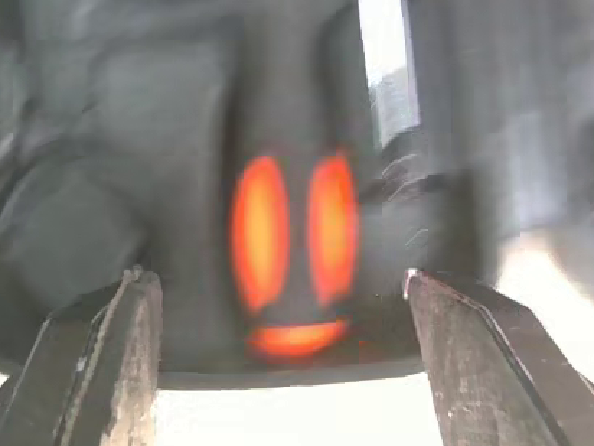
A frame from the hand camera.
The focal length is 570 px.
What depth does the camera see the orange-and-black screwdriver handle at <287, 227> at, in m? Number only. 0.129
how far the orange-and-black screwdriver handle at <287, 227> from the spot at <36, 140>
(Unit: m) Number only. 0.075
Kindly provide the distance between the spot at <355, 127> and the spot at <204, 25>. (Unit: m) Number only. 0.048
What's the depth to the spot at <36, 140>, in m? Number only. 0.149
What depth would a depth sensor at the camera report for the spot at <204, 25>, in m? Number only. 0.144
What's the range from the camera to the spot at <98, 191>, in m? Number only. 0.143
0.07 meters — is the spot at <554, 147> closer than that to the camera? No
